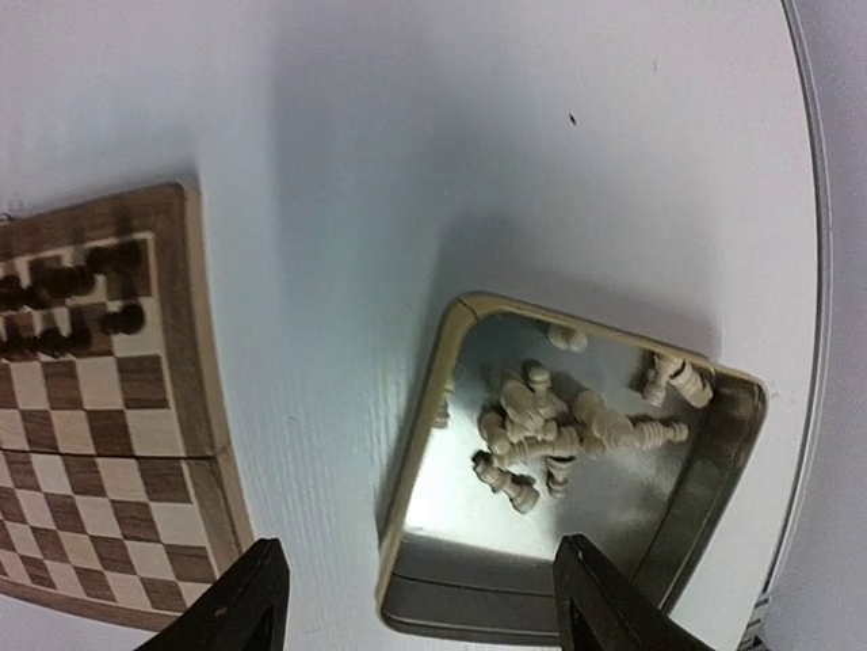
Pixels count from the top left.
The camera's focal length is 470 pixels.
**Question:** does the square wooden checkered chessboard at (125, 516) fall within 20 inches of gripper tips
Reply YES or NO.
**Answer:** YES

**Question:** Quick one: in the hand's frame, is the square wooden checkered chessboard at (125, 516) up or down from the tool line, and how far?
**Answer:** down by 4.6 inches

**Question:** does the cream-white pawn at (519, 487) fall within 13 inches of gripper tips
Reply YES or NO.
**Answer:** YES

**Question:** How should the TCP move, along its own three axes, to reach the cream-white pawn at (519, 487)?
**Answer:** right by 2.2 inches, then down by 4.1 inches, then forward by 4.7 inches

